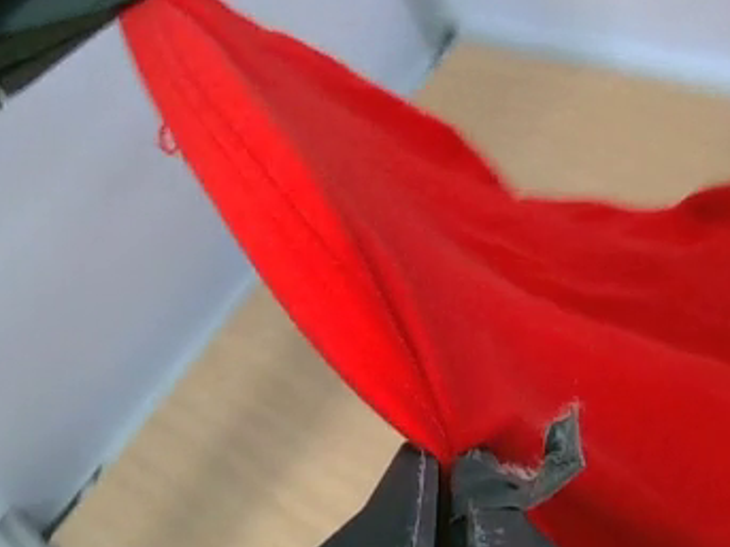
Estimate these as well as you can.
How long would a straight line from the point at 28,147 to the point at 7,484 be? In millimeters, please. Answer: The distance is about 337 millimeters.
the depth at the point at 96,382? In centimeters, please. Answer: The point at 96,382 sits about 89.6 centimeters away.
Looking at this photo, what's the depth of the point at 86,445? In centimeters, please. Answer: 90.6 centimeters from the camera.
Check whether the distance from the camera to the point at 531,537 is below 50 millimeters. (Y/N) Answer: N.
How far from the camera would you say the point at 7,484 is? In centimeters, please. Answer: Close to 86.1 centimeters.
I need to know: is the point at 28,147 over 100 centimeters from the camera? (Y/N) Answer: N.
